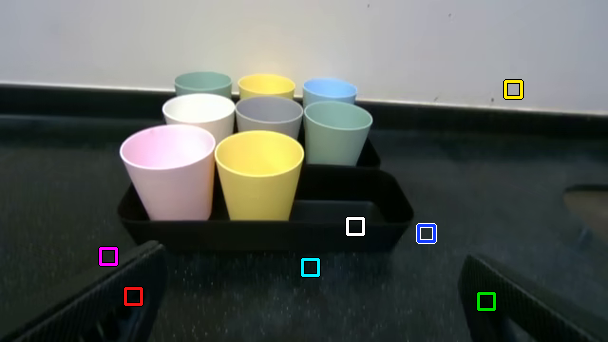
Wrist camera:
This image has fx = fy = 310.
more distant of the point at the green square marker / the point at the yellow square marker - the point at the yellow square marker
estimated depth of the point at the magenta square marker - 264 mm
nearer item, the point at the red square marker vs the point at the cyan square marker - the point at the red square marker
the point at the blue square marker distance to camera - 322 mm
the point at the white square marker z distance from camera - 266 mm
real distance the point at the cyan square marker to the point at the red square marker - 206 mm
